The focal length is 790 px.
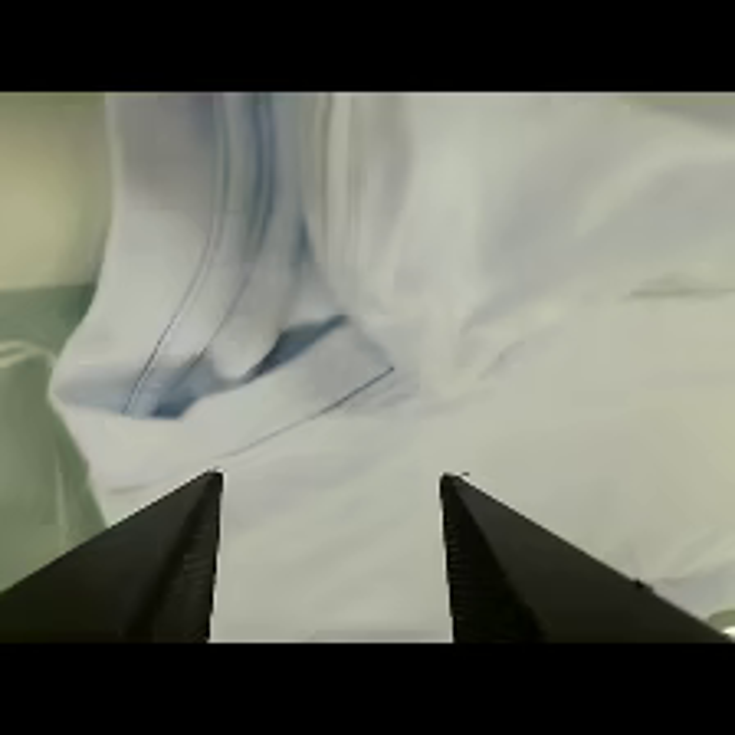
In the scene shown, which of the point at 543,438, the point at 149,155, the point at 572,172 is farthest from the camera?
the point at 543,438

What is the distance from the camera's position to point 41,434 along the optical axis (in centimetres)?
18.9

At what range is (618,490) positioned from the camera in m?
0.311

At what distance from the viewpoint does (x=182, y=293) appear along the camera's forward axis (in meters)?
0.183

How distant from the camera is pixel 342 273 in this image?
0.198 m

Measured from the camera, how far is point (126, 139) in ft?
0.516

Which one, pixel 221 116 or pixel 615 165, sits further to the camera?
pixel 615 165

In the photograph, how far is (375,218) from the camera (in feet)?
0.629

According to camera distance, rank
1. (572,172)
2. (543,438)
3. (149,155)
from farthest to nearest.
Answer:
(543,438), (572,172), (149,155)

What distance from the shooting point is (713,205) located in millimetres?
235

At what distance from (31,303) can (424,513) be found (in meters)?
0.154

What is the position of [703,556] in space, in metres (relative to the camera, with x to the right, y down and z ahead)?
(0.170, 0.083, 0.371)

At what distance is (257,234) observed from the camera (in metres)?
0.182

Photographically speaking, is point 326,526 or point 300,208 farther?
point 326,526

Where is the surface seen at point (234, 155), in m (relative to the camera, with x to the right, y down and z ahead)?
(-0.023, -0.048, 0.168)

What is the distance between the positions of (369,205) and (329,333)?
0.037m

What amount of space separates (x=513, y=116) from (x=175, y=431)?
4.57 inches

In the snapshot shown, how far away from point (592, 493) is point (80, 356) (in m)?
0.206

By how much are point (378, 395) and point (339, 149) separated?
7.8cm

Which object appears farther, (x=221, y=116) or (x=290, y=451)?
(x=290, y=451)

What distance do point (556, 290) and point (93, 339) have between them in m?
0.132

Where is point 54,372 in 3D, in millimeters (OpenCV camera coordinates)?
(-67, -2, 183)

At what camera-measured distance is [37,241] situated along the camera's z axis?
163 millimetres
